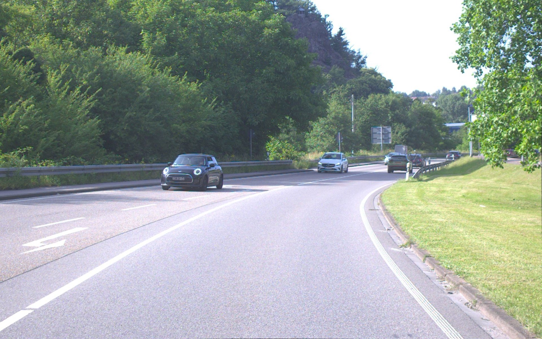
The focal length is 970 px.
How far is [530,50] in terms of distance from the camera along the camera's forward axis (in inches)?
1201

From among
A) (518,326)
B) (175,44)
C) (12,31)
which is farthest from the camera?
(175,44)

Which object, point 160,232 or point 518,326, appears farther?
point 160,232

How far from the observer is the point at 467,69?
33.5 meters

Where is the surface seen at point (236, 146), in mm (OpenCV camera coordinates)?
(-2118, -1250, 63234)

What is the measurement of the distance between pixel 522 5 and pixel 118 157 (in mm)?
20461

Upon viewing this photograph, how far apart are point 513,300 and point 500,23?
2434 cm

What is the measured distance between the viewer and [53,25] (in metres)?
58.1

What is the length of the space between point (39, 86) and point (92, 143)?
13.0 ft

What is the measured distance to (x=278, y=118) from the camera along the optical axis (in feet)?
225

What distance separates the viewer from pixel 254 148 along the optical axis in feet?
227

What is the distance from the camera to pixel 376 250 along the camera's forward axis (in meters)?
15.2

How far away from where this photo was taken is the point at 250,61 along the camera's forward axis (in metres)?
71.8

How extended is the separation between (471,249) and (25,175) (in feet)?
68.0

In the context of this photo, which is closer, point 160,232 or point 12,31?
point 160,232

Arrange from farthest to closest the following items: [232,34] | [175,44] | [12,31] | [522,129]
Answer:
1. [232,34]
2. [175,44]
3. [12,31]
4. [522,129]

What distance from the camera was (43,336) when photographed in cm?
787

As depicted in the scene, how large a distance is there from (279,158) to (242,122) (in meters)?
7.29

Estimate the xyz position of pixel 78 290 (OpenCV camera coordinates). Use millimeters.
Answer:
(-2068, 1334, 10474)

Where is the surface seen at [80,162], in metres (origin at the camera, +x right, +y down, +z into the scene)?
(-7.77, -0.13, 39.85)

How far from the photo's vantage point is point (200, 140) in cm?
5865

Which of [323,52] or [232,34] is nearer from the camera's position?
[323,52]

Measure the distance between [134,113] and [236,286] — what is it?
35.7 meters
